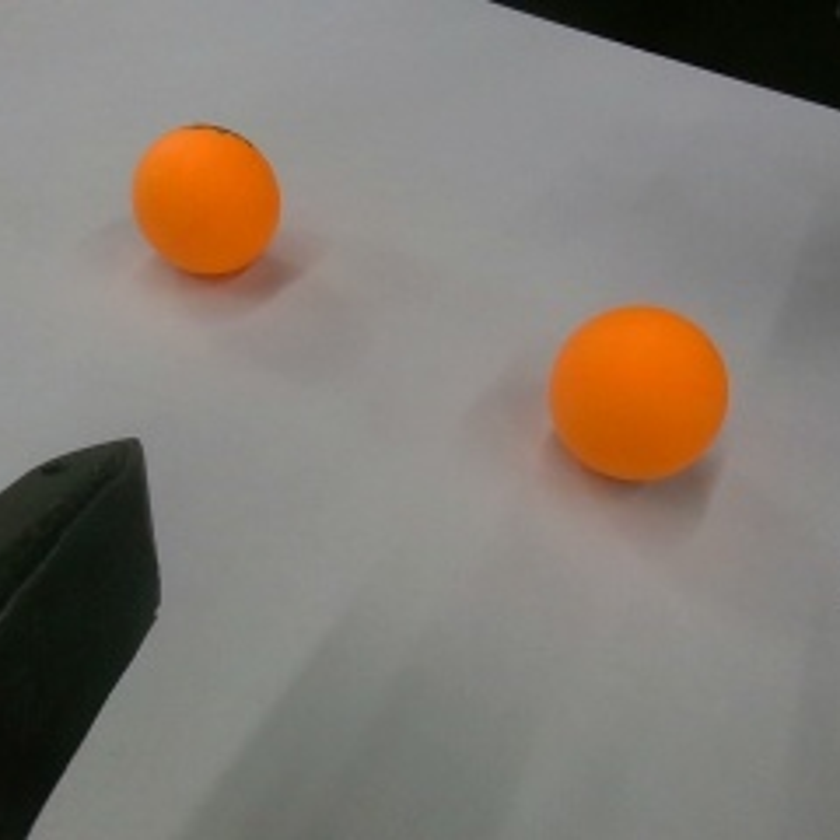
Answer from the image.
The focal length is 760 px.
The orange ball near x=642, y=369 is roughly 0.037 m across.
